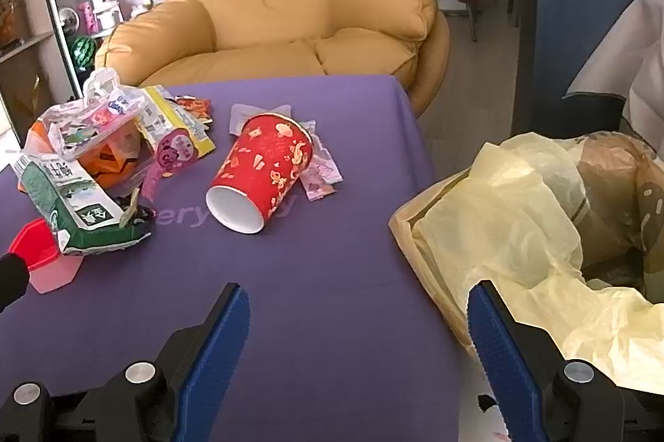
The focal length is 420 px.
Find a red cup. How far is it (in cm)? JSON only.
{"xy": [269, 156], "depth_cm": 31.5}
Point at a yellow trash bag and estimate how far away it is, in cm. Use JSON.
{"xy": [611, 250], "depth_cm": 31.1}
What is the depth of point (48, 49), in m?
1.57
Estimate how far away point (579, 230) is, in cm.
30.3
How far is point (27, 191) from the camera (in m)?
0.28
